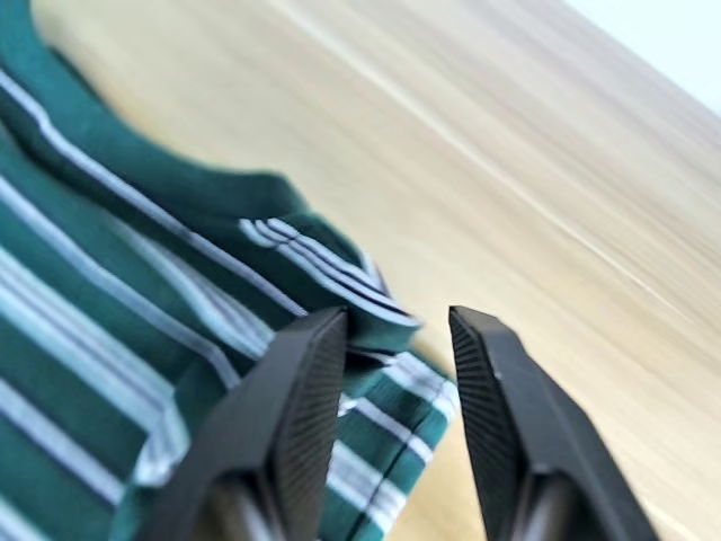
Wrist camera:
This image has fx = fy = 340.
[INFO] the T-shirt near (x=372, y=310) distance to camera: 119mm.
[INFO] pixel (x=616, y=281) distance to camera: 196mm.
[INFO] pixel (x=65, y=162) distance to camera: 121mm.
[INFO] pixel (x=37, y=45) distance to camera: 139mm.
